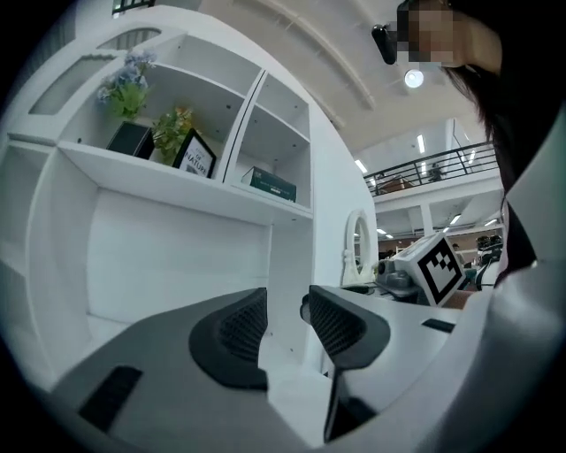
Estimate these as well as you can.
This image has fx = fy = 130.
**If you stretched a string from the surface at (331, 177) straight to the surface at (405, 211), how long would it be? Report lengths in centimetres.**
373.4 centimetres.

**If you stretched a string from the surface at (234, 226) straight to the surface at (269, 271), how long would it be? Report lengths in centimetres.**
24.3 centimetres.

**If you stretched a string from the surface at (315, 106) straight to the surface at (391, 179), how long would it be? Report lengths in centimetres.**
372.4 centimetres.

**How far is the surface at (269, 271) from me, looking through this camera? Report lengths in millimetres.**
563 millimetres.

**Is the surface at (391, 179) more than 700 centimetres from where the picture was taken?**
No.

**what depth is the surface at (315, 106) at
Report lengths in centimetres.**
120.0 centimetres.

